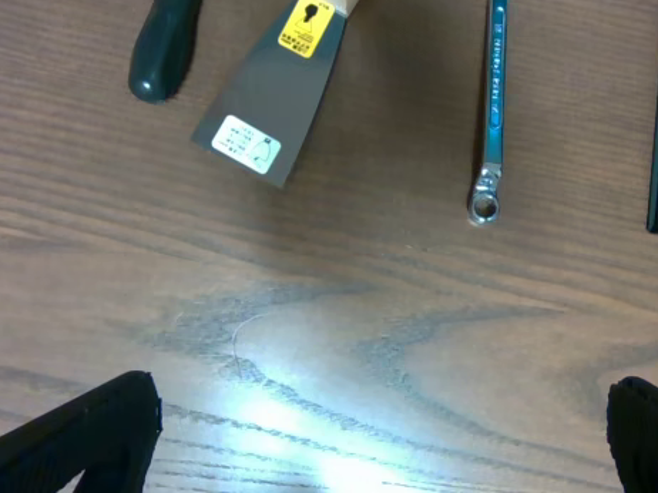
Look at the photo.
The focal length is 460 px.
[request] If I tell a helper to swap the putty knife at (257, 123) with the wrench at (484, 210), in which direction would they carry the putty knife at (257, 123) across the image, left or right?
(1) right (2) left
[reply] 1
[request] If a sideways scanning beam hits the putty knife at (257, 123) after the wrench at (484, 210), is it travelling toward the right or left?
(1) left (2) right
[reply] 1
